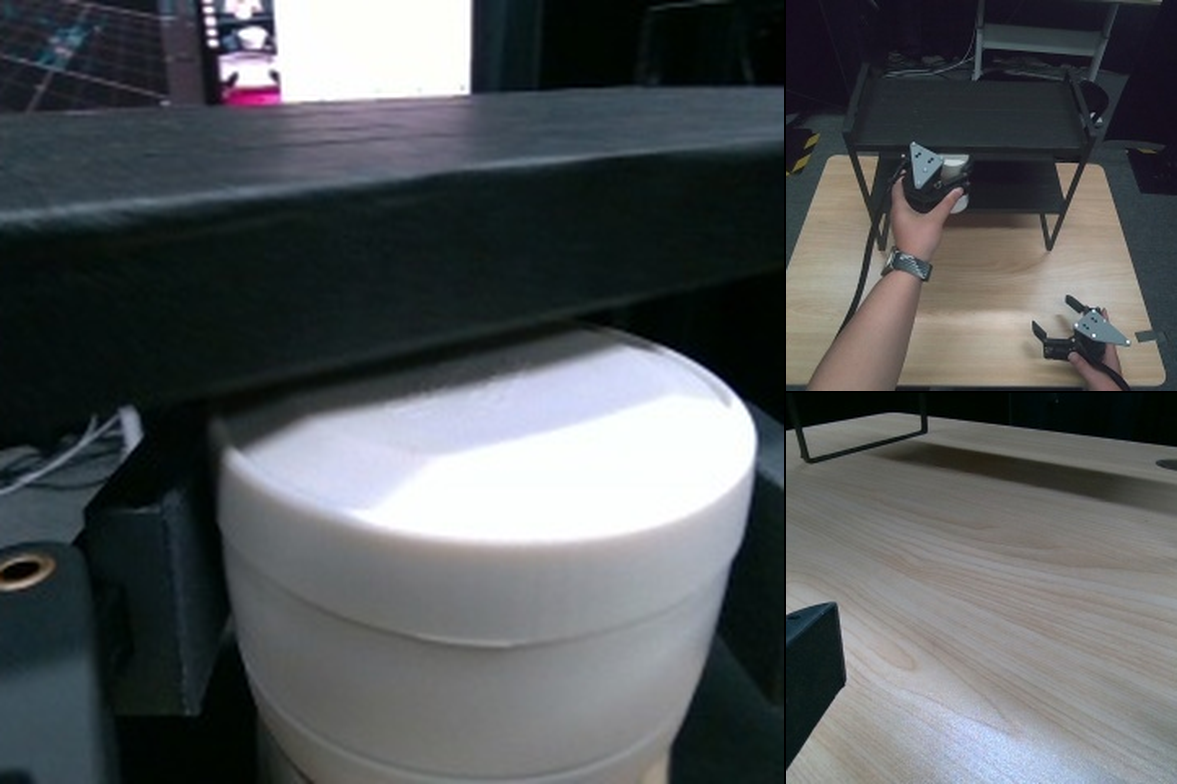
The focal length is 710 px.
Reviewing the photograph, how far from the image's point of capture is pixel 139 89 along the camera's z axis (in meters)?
1.501

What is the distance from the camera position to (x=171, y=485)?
7.4 centimetres

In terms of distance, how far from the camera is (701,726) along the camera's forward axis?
21.8 centimetres

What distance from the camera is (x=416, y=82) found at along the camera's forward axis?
1690 mm

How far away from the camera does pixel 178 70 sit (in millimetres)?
1519

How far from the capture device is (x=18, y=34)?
136.9 centimetres

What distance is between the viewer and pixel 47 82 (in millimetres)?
1422

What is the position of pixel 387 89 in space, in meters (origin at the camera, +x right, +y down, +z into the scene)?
(-0.012, -0.711, 1.666)

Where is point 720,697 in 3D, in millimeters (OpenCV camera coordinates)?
(105, 98, 228)

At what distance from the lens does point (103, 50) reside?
4.737 feet

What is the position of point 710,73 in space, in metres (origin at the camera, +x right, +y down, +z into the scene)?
(0.525, -0.526, 1.170)

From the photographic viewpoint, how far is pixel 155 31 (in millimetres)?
1471
